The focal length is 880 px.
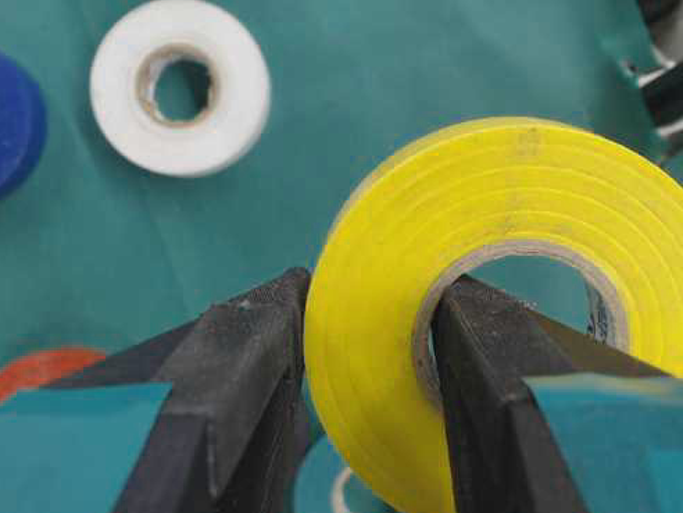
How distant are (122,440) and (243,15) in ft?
1.127

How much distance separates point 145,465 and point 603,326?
0.277 ft

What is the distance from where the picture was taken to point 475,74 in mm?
405

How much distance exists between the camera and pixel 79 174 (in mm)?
408

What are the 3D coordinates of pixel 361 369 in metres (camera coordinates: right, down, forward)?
(0.003, 0.019, 0.146)

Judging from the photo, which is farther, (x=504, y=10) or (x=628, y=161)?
(x=504, y=10)

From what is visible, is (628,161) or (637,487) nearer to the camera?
(637,487)

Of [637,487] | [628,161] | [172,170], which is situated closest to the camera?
[637,487]

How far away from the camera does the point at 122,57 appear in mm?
390

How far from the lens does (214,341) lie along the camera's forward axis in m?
0.119

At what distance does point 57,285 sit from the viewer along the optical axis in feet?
1.335

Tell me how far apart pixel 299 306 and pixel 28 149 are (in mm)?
282

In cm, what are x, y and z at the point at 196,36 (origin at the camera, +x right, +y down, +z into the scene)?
(-6.4, -9.6, 38.9)

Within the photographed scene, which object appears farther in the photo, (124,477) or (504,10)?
(504,10)

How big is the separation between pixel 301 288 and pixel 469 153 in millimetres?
40

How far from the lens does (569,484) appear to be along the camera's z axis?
0.261 feet

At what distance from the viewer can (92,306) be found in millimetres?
407

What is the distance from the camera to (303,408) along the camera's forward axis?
38.9 centimetres

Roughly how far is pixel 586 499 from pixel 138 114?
0.341 metres

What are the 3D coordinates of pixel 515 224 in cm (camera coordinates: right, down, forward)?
(2.7, -0.5, 13.6)

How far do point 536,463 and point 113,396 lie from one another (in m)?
0.046

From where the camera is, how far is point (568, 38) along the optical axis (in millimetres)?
405

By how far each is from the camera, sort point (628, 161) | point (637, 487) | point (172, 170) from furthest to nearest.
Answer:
point (172, 170)
point (628, 161)
point (637, 487)
